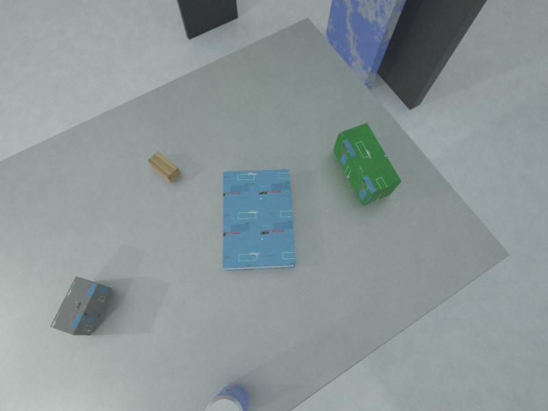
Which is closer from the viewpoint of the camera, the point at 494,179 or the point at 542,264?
the point at 542,264

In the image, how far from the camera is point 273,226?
673 millimetres

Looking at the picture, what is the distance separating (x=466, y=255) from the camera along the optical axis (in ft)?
2.26

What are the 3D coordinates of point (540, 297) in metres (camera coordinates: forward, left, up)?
(1.533, -1.137, -0.394)

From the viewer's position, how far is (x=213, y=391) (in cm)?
60.2

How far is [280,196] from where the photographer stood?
69.4cm

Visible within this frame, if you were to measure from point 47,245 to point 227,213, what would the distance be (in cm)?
34.8

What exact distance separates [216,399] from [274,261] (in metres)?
0.24

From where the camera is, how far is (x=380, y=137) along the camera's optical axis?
776 millimetres

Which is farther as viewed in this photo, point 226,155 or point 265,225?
point 226,155

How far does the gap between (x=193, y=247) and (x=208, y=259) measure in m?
0.04

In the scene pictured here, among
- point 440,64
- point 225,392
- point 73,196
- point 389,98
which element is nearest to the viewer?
point 225,392

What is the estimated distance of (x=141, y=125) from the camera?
2.555 feet

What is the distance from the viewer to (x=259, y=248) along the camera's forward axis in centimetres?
65.7

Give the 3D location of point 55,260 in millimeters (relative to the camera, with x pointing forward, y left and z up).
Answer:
(675, 412, -104)

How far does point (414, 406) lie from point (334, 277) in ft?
3.44

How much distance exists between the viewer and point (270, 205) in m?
0.69
